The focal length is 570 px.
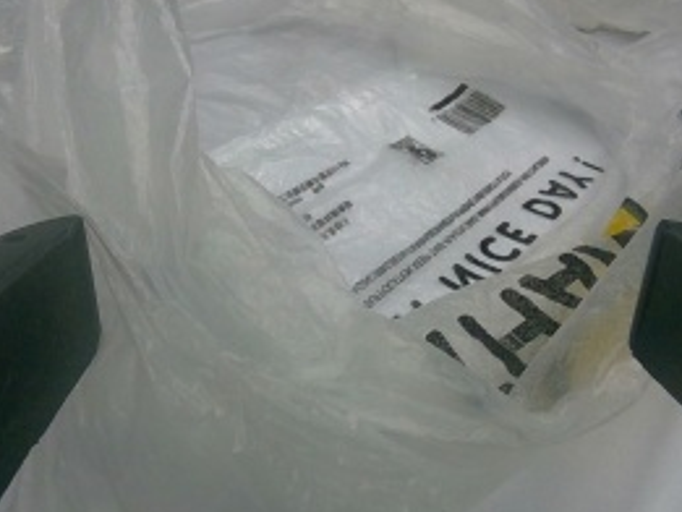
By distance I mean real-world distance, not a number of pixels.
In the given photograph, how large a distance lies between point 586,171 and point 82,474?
0.794 feet

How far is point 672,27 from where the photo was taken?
0.902 feet

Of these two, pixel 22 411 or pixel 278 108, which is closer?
pixel 22 411

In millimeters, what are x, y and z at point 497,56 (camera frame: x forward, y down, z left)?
(299, -105, -82)

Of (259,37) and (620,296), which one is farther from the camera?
(259,37)

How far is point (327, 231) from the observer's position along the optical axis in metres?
0.216

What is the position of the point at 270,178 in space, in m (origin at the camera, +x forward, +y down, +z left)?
(0.233, -0.032, 0.029)

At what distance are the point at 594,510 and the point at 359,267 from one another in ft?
0.341

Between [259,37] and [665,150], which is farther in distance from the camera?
[259,37]

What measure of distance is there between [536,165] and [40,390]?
0.786ft

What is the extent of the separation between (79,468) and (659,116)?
0.262 m

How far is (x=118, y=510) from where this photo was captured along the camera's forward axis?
0.119 m

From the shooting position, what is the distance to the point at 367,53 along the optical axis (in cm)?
30.9

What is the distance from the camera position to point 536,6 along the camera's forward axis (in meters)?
0.289

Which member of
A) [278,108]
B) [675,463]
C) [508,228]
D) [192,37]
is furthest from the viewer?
[192,37]

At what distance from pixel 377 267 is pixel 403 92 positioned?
0.121m

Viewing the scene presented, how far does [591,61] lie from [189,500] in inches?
10.96

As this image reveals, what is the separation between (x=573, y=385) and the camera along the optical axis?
0.129 m

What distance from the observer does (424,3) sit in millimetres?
299

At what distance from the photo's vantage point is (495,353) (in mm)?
151

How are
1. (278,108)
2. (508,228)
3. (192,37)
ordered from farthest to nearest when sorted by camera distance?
(192,37), (278,108), (508,228)

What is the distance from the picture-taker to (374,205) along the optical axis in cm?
23.2

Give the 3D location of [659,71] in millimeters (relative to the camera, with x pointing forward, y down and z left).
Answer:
(282, -91, -157)
